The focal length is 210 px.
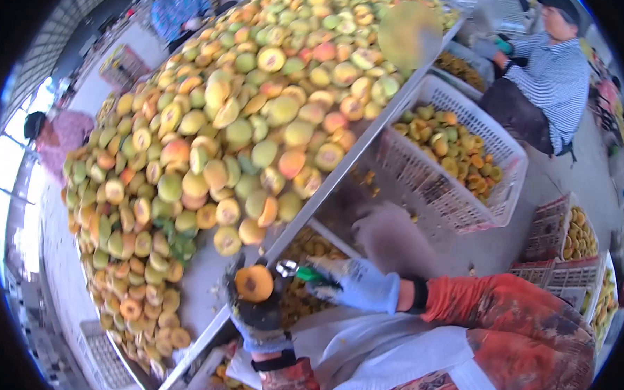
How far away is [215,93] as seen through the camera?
1.296 feet

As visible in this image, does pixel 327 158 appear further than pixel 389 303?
Yes

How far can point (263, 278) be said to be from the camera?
0.304m

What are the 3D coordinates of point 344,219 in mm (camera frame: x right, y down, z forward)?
(120, 91, 788)

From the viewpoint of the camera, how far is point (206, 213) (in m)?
0.466

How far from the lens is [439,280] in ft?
0.848

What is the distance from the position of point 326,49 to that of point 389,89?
8.42 inches

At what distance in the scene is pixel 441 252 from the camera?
0.810 metres

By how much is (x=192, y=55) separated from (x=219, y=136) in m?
0.391

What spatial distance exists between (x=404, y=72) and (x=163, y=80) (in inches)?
27.48

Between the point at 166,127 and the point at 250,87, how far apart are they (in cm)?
23.3

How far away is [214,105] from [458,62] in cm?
116.4

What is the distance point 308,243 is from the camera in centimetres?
63.2

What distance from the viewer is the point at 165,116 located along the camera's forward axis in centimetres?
40.6

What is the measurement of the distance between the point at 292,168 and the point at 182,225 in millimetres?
304

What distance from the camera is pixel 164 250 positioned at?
42.9 centimetres

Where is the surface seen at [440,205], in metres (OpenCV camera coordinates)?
(0.503, 0.040, 0.731)

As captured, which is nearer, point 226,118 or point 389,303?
point 389,303

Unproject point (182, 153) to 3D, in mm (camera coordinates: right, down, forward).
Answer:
(-290, -93, 408)

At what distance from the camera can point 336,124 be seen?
471 millimetres
